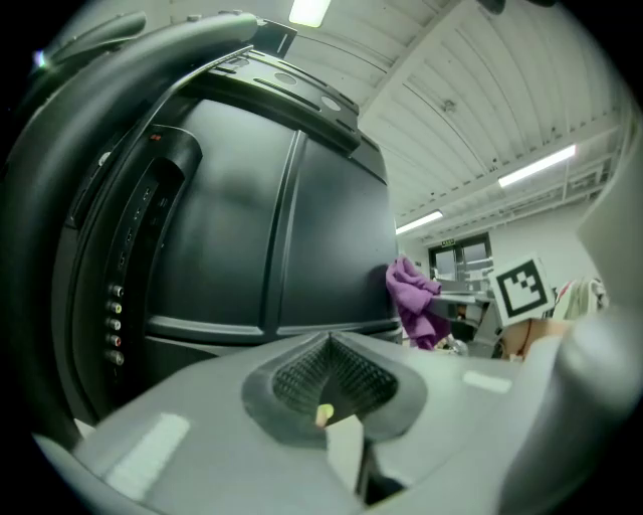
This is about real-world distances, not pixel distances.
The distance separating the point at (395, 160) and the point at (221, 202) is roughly 7.6 ft.
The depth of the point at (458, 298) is 0.5 ft.
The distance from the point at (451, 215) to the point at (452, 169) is 5.0 ft.
